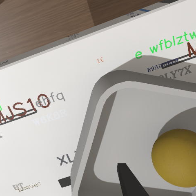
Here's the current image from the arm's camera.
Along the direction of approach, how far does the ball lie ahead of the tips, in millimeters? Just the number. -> 84
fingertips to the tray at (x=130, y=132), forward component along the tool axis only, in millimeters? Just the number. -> 129
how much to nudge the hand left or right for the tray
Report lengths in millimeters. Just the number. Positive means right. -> 73
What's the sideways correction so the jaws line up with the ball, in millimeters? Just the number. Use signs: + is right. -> 104
